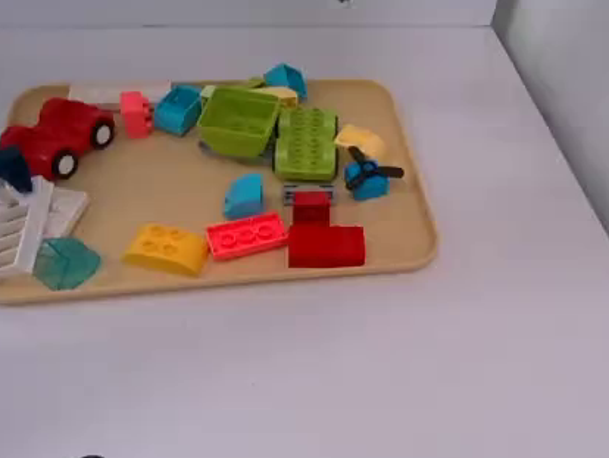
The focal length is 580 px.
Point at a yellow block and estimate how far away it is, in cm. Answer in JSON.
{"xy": [166, 251], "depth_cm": 45.9}
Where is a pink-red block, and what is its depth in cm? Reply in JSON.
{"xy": [246, 237], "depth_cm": 49.0}
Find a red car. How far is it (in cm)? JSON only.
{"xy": [59, 136], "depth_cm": 51.2}
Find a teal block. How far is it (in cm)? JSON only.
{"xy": [63, 264], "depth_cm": 44.5}
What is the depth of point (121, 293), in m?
0.46
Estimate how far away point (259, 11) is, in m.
0.70
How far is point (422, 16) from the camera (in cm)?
75.4
